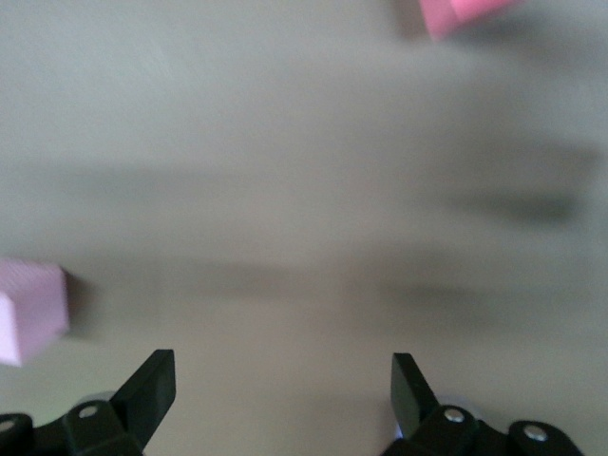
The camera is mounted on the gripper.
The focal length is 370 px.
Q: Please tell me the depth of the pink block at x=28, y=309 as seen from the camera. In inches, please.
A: 12.1 in
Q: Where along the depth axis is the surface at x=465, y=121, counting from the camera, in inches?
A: 11.2 in
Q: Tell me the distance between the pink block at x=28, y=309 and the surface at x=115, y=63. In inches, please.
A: 8.5 in
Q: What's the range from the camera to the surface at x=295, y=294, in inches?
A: 13.1 in
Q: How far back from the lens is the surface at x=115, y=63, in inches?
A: 11.4 in
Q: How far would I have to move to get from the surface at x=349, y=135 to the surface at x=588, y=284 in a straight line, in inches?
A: 9.5 in
